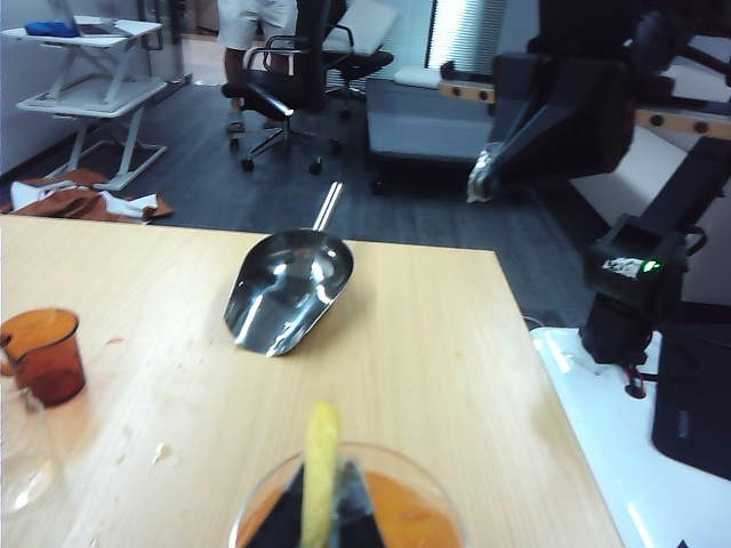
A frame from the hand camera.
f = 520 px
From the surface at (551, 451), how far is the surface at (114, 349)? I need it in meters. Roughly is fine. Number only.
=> 0.4
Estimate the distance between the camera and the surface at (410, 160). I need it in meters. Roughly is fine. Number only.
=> 2.8
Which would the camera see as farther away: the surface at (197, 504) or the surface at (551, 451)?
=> surface at (551, 451)
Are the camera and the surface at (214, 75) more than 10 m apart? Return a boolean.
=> false
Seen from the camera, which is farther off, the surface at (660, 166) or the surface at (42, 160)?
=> surface at (42, 160)
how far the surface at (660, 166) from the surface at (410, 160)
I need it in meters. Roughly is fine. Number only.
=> 1.2
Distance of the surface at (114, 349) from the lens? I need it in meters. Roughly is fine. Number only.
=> 0.5
